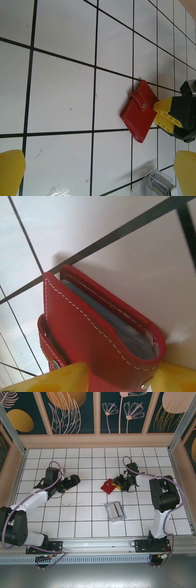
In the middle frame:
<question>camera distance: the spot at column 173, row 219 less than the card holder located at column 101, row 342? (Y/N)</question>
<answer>Y</answer>
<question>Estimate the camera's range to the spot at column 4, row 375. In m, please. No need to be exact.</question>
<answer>0.41m</answer>
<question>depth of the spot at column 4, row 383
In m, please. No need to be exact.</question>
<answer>0.46m</answer>
